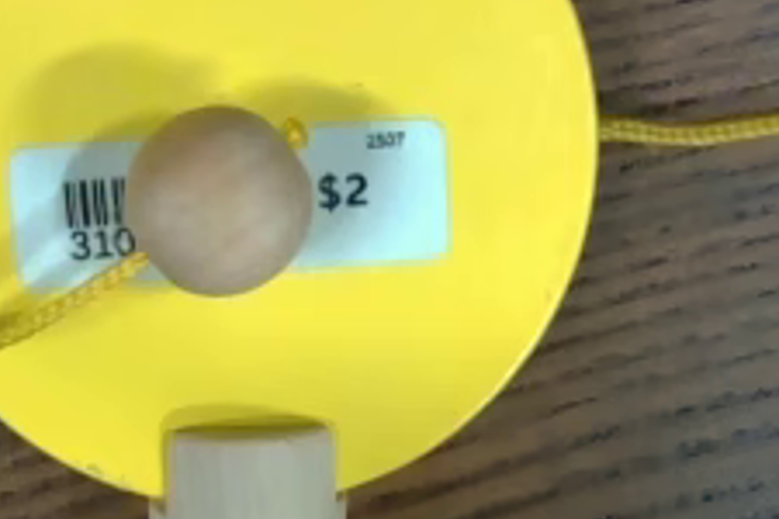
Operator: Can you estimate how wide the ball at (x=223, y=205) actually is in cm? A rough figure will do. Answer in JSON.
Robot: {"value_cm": 1}
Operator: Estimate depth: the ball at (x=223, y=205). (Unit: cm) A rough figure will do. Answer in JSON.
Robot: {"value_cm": 7}
